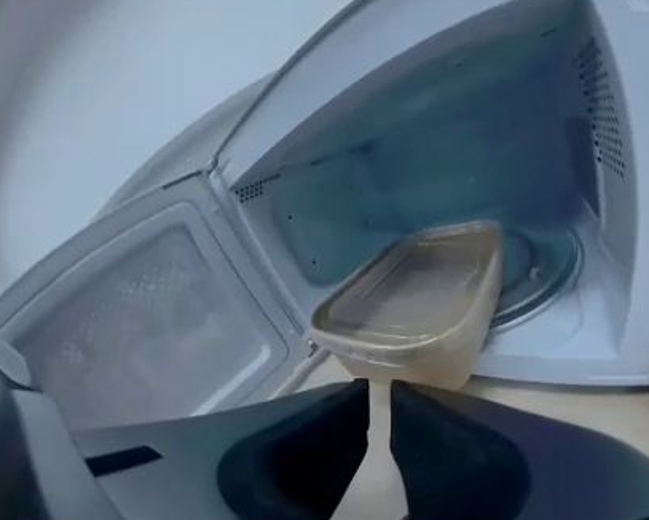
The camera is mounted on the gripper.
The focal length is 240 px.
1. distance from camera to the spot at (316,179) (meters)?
0.319 m from the camera.
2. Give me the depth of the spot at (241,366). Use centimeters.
The camera is 24.7 cm from the spot at (241,366).
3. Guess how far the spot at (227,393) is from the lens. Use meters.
Close to 0.230 m.
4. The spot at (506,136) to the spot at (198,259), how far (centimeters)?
Just about 37.2 cm.
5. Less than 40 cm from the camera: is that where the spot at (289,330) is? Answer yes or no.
yes
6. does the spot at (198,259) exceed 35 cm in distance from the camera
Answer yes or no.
no
